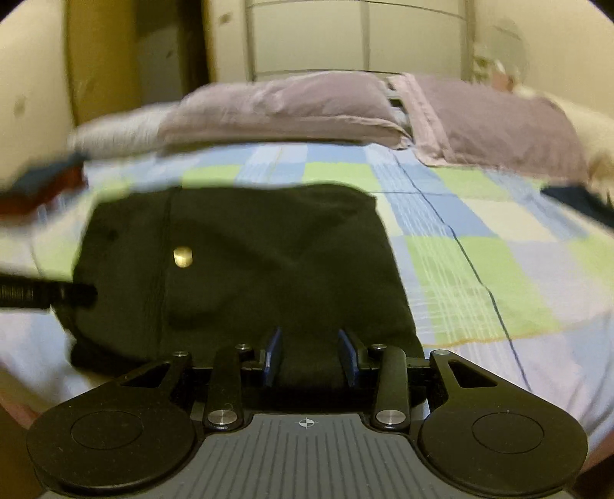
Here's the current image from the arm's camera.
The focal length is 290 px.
How much more remote from the camera is pixel (343,24) than pixel (539,351)? (in mm) Roughly is fine. Tell me briefly. 1390 millimetres behind.
Is pixel (458,249) nearer to the camera than pixel (386,400), or the other way round? Tell me briefly. Pixel (386,400) sits closer.
how far pixel (234,64) from pixel (156,84)
(in mm) Roughly is fine. Tell me briefly. Best guess: 903 millimetres.
Depth of pixel (234,64) from the viewer? (in mm) Roughly is fine. Tell me briefly. Roughly 1755 millimetres.
Say the depth of pixel (484,348). (in mm) Roughly is fine. Tell me briefly. About 186 millimetres.
how far pixel (539,351) from pixel (386,400)
(in mm) Roughly is fine. Tell me briefly. Straight line: 198 millimetres.
How far would I have to move to get from pixel (458,249) to pixel (343,24) in a straight line? (in mm) Roughly is fine. Tell me briefly. They're about 2179 millimetres apart.
distance camera pixel (156,84)
(in mm) Roughly is fine. Tell me briefly. Estimated at 2016 millimetres.
